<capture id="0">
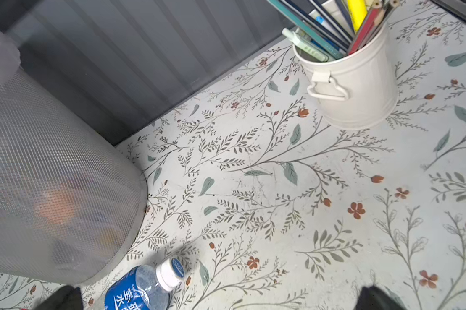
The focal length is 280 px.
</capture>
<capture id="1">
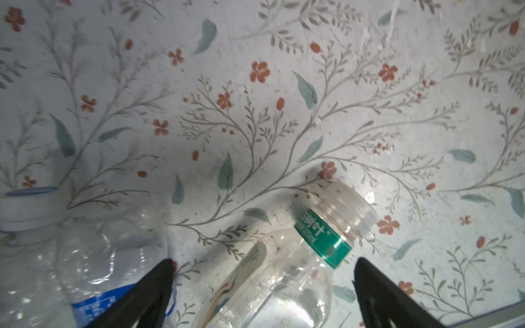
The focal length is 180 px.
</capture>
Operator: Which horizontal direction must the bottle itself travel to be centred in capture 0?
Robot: Right.
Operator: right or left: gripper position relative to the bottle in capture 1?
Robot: Right.
